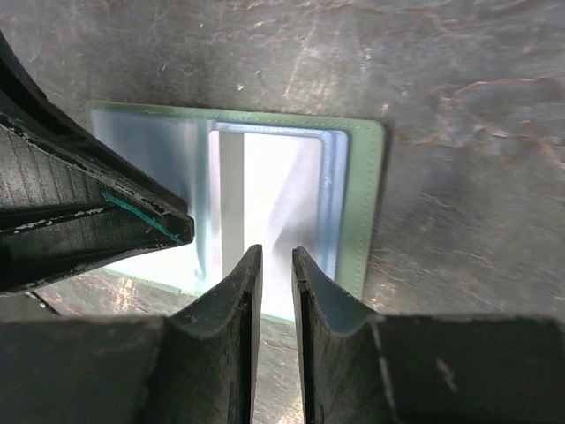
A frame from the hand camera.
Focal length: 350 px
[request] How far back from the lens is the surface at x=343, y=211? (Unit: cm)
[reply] The surface at x=343, y=211 appears at a camera distance of 15.5 cm.
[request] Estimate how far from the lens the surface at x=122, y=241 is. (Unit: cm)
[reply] The surface at x=122, y=241 has a depth from the camera of 14.8 cm.
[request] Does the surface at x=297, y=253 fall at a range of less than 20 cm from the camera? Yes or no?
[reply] Yes
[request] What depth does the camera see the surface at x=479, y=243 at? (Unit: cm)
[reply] The surface at x=479, y=243 appears at a camera distance of 13.7 cm.
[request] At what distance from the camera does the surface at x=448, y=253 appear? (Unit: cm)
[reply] The surface at x=448, y=253 appears at a camera distance of 14.2 cm.
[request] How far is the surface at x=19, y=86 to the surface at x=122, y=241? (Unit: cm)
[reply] Taking depth into account, the surface at x=19, y=86 and the surface at x=122, y=241 are 7.2 cm apart.
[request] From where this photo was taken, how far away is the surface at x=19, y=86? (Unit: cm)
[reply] By my estimate, the surface at x=19, y=86 is 13.4 cm from the camera.
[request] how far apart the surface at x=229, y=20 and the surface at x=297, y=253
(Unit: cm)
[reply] Taking depth into account, the surface at x=229, y=20 and the surface at x=297, y=253 are 10.7 cm apart.
